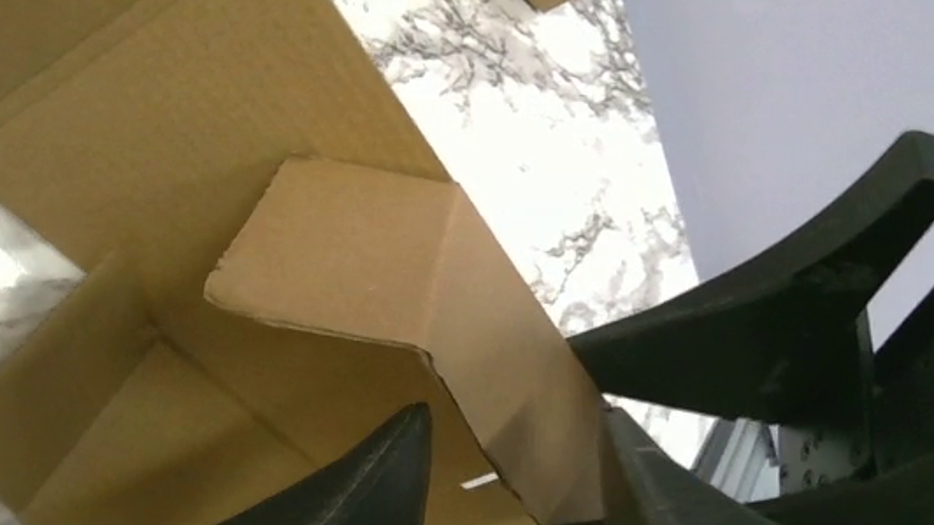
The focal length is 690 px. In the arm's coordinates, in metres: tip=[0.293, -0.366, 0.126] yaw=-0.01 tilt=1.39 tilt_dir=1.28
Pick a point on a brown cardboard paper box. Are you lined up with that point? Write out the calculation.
Brown cardboard paper box: pixel (188, 122)
Going straight down, the gripper lands at: (497, 425)
Offset right in the picture ≈ -0.057 m
Offset up in the picture ≈ 0.064 m
Picture right, in the arm's axes = (cos(yaw), sin(yaw)) = (cos(-0.01), sin(-0.01)) = (1.000, -0.010)
Picture up, in the arm's axes = (-sin(yaw), cos(yaw)) = (0.010, 1.000)
Move = offset right × picture right + offset up × picture up = -0.057 × (1.000, -0.010) + 0.064 × (0.010, 1.000) = (-0.056, 0.065) m
Goal = tip + move = (0.293, -0.366) + (-0.056, 0.065) = (0.237, -0.301) m
Distance to move = √((-0.056)² + 0.065²) = 0.086 m
Lined up (within 0.02 m)? 0.086 ≥ 0.02, so no
